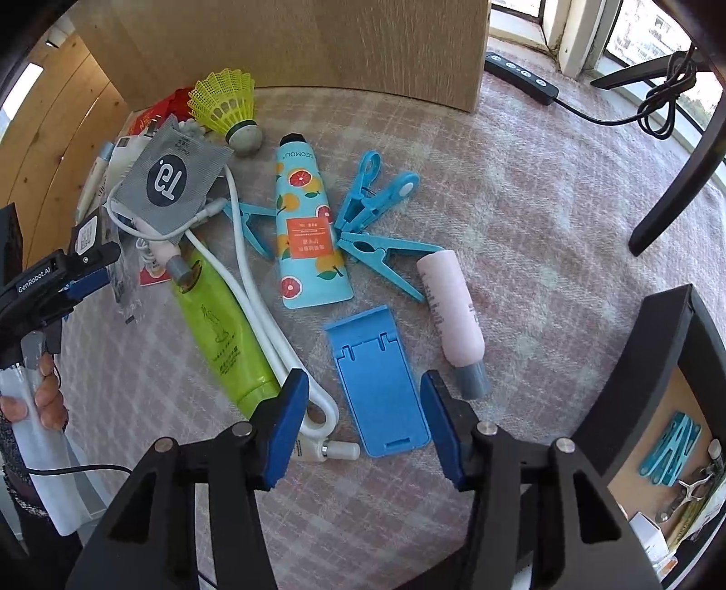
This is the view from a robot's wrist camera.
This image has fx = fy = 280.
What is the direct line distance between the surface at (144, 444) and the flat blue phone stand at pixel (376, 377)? 9.5 inches
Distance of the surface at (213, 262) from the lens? 6.0 inches
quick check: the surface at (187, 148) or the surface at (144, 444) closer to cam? The surface at (187, 148)
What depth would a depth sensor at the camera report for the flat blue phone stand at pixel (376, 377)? 5.4 inches
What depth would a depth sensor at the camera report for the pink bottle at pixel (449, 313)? 4.8 inches
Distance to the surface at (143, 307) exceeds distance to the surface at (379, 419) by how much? 2.2 inches
